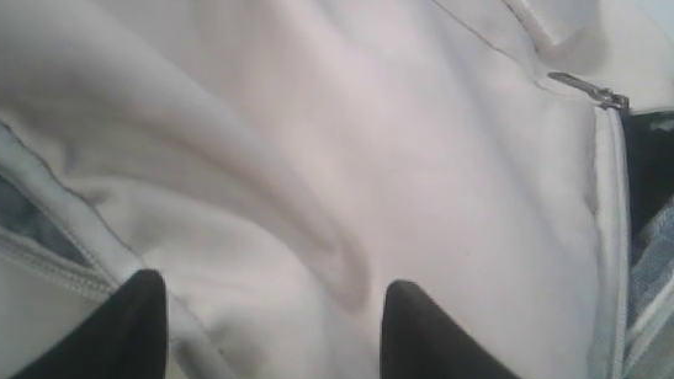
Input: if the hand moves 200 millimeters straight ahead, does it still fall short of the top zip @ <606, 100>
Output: No.
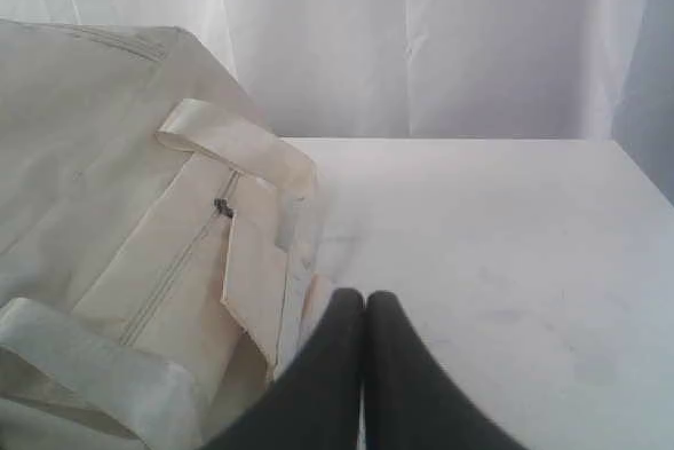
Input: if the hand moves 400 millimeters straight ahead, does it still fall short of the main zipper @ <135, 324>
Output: No.
